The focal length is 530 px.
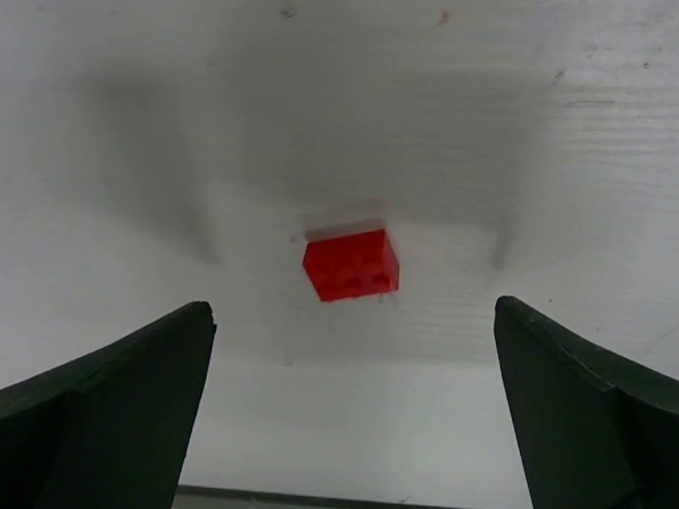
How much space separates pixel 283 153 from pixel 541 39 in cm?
6.5

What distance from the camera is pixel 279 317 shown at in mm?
177

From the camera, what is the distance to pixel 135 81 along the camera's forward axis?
0.406 ft

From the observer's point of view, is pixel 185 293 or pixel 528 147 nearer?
pixel 528 147

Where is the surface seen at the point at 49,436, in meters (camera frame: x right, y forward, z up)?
(-0.041, 0.078, -0.026)

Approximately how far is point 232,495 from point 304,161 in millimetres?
218

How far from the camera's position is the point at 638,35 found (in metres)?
0.102

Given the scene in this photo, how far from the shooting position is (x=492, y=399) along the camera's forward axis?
195mm

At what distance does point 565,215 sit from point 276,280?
86 mm

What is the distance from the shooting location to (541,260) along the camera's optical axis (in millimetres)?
145

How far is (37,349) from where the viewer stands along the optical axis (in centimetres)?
20.7

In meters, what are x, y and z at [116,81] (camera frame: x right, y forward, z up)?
(-0.052, 0.124, 0.041)

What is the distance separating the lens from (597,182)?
12.6 centimetres

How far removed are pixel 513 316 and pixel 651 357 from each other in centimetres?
7.6

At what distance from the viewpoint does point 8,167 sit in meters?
0.146

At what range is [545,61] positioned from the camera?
0.354ft

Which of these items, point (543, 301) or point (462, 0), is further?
point (543, 301)

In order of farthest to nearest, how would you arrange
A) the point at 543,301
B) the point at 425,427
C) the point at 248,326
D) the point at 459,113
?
the point at 425,427
the point at 248,326
the point at 543,301
the point at 459,113

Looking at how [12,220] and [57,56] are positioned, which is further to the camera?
[12,220]

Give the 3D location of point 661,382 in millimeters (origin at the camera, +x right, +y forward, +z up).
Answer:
(53, 83, -21)

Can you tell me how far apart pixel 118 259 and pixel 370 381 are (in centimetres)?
9.7

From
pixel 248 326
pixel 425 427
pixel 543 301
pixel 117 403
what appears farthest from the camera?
pixel 425 427
